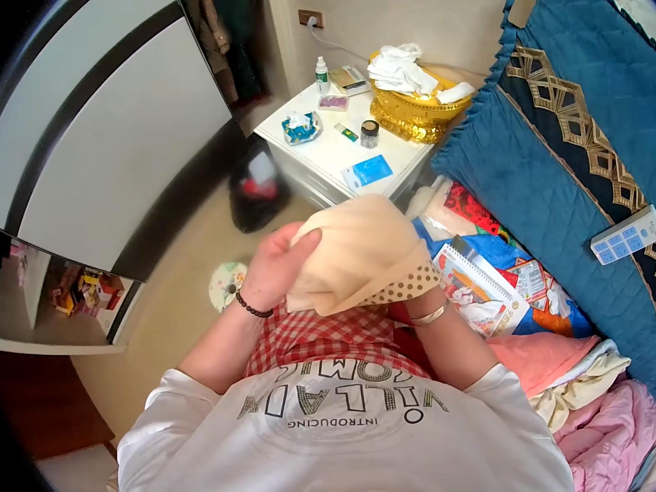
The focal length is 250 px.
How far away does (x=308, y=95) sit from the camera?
72.1cm

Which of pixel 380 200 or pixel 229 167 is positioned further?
pixel 229 167

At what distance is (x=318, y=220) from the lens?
0.978 feet

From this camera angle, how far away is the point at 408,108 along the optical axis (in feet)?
1.827

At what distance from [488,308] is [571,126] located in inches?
18.14

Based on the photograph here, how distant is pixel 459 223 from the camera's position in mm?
594

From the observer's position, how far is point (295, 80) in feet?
3.199

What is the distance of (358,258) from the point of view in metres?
0.291

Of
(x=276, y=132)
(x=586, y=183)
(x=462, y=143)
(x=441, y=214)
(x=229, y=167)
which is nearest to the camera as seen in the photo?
(x=586, y=183)

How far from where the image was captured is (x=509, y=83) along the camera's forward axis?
0.301m

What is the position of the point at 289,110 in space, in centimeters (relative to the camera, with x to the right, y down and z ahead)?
(-12.6, -41.4, 69.4)

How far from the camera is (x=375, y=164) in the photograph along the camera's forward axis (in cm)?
64.0

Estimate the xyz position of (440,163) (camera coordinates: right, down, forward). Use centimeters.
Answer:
(29.7, -22.4, 60.3)

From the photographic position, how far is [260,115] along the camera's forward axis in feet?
3.720

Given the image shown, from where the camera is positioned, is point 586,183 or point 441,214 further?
point 441,214

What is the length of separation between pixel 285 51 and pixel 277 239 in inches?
38.48

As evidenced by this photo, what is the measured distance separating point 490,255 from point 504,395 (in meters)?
0.445

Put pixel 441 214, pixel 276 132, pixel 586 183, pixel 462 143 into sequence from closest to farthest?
1. pixel 586 183
2. pixel 462 143
3. pixel 441 214
4. pixel 276 132

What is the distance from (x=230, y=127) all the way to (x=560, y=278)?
1.296m

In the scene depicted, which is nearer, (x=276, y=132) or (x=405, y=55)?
(x=405, y=55)

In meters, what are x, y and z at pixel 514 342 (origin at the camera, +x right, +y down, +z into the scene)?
(0.410, 0.220, 0.421)

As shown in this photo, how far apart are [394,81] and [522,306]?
68.1 cm

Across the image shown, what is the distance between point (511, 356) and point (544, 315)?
0.255 metres
